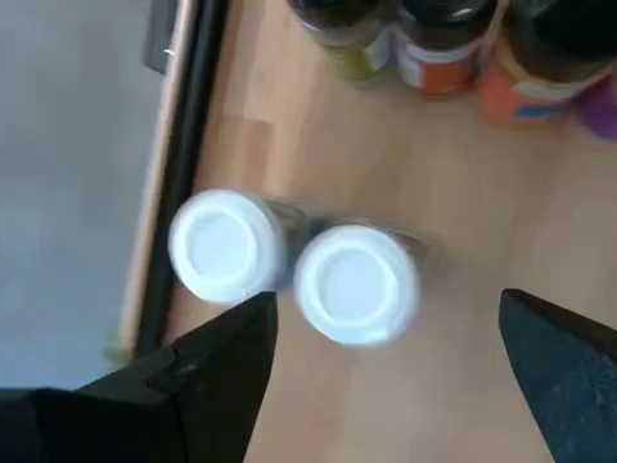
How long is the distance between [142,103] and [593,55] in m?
1.32

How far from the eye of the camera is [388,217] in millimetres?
252

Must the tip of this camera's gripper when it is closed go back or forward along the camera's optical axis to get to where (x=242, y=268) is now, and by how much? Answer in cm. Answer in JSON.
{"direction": "forward", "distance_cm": 5.5}

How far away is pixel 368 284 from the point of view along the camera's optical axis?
0.15 meters

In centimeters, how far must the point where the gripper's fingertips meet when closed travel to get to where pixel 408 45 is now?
12.1

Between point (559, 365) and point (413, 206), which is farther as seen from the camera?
point (413, 206)

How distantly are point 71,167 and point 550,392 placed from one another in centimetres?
150.9

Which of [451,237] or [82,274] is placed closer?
[451,237]

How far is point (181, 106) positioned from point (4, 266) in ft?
4.79

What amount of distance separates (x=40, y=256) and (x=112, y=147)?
0.44 metres

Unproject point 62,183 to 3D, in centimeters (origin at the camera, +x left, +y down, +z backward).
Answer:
(76.2, -15.0, -136.6)

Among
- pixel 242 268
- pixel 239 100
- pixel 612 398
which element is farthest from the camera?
pixel 239 100

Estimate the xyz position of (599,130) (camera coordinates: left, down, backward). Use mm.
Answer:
(-146, -51, -195)

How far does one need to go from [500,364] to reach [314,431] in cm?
12.7

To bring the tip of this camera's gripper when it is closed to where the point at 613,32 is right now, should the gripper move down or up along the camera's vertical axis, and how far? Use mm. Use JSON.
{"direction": "up", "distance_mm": 82}

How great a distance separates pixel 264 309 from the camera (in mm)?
93

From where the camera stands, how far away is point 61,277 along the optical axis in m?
1.39

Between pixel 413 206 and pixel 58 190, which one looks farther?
pixel 58 190

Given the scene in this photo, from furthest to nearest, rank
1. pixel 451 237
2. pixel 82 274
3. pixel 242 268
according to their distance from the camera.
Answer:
pixel 82 274 > pixel 451 237 > pixel 242 268

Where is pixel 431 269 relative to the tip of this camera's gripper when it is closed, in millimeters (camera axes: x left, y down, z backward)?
(-54, 3, -139)

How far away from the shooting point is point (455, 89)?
226 millimetres

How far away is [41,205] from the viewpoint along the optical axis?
139.4 centimetres

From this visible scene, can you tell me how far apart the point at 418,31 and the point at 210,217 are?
107mm

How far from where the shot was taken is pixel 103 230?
133.6cm

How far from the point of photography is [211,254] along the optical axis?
16.6 centimetres

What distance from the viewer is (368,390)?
261mm

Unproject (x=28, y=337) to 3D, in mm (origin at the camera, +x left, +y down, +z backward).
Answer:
(915, 349, -1446)
